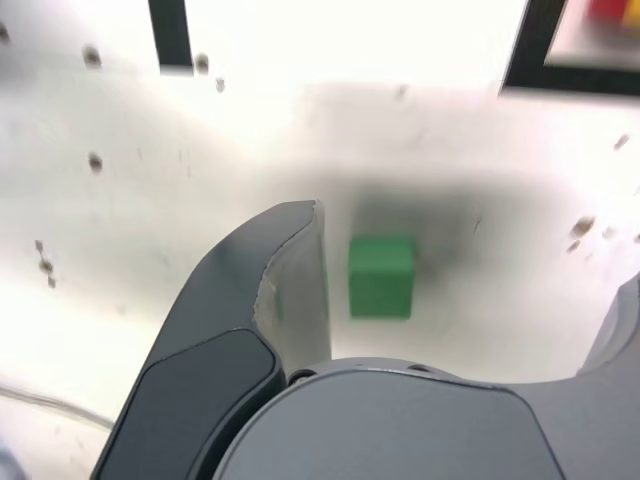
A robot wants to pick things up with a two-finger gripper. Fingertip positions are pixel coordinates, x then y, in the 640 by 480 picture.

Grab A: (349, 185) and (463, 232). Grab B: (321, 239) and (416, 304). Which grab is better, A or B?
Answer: B

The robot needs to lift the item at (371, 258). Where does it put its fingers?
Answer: [[334, 267], [425, 267]]

